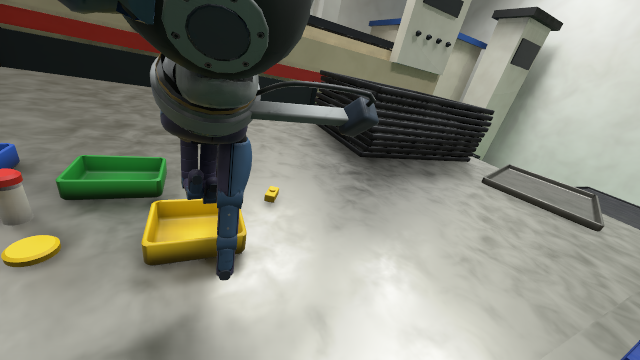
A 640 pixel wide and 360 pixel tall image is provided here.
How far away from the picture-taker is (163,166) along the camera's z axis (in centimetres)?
44.9

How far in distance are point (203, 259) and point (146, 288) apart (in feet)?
0.218

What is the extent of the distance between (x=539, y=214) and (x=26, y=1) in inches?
125.04

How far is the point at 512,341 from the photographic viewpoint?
1.012 ft

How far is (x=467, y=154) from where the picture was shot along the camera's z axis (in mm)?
1089

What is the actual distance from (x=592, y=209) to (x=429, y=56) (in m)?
2.896

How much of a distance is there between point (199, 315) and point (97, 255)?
0.156 metres

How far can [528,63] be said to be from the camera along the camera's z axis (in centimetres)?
389.5

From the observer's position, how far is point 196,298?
0.272m

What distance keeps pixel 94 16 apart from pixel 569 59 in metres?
5.987

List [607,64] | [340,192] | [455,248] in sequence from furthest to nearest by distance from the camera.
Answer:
1. [607,64]
2. [340,192]
3. [455,248]

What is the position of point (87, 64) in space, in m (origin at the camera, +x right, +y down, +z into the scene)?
(-1.855, -0.922, 1.941)

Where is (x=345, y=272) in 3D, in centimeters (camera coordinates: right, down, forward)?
(3.7, 13.5, 35.4)

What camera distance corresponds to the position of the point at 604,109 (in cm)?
348.1

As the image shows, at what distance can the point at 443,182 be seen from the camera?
2.638ft

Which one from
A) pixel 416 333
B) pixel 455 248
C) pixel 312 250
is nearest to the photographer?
pixel 416 333

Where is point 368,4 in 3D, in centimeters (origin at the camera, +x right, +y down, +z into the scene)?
(95.8, -346.6, 480.3)

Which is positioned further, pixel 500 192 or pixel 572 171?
pixel 572 171

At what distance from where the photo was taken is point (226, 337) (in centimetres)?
24.3

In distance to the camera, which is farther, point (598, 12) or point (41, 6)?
point (598, 12)

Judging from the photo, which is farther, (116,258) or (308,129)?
(308,129)

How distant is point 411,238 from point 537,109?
5290mm

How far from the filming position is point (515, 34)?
3.634m
